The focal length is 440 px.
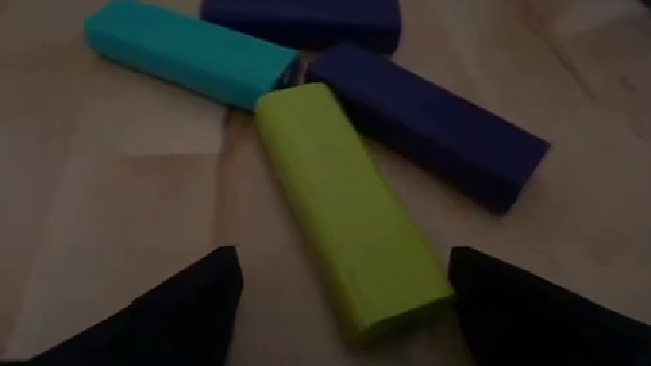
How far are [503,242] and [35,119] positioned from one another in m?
0.146

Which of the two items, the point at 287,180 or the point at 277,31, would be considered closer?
the point at 287,180

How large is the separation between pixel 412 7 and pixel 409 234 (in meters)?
0.129

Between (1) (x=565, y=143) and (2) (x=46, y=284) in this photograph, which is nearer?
(2) (x=46, y=284)

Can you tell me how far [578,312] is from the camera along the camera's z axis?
0.071 metres

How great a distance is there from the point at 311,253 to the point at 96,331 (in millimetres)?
58

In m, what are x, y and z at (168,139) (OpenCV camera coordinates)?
(-0.049, -0.013, 0.134)

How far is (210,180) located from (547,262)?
9.5 centimetres

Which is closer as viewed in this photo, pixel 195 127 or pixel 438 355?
pixel 438 355

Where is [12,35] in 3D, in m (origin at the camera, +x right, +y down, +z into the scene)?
(-0.120, -0.056, 0.161)

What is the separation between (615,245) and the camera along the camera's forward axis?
123 millimetres

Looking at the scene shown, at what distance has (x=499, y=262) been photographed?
95 mm

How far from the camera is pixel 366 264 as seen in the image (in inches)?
3.81

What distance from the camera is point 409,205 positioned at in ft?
0.411

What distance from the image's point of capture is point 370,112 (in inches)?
5.34

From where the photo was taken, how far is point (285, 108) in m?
0.125

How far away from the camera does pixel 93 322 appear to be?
3.82 inches

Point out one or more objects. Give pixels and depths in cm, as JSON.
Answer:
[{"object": "teal block", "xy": [192, 53], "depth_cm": 14.1}, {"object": "lime block", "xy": [349, 214], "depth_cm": 10.5}]
